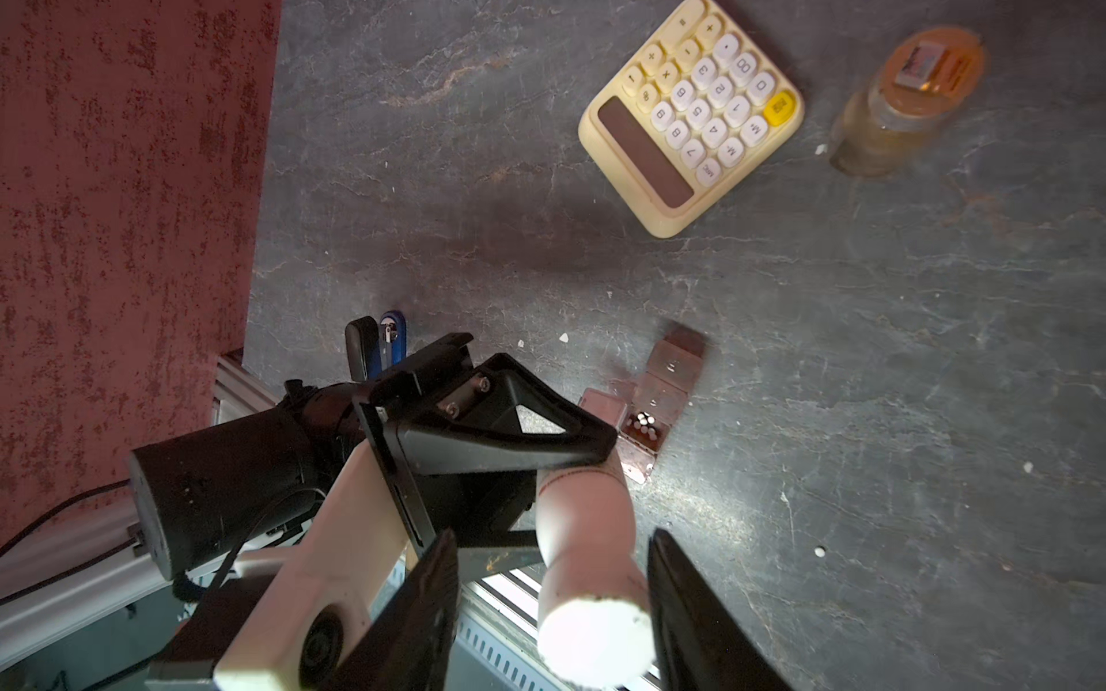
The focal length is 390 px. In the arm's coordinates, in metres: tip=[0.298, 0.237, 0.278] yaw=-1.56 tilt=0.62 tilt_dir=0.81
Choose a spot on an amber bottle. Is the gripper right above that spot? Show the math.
Amber bottle: pixel (904, 102)
Spot straight below the gripper: (586, 503)
Error right in the picture ≈ 0.111 m
Error up in the picture ≈ 0.151 m
Picture right, in the arm's axes = (cos(yaw), sin(yaw)) = (cos(-1.56), sin(-1.56)) = (0.011, -1.000)
Picture up, in the arm's axes = (-sin(yaw), cos(yaw)) = (1.000, 0.011)
Move = error right × picture right + error up × picture up = 0.111 × (0.011, -1.000) + 0.151 × (1.000, 0.011) = (0.152, -0.109) m
New position = tip + move = (0.298, 0.237) + (0.152, -0.109) = (0.450, 0.128) m
Distance to move = √(0.152² + (-0.109)²) = 0.187 m
Lined up (within 0.02 m)? 0.187 ≥ 0.02, so no
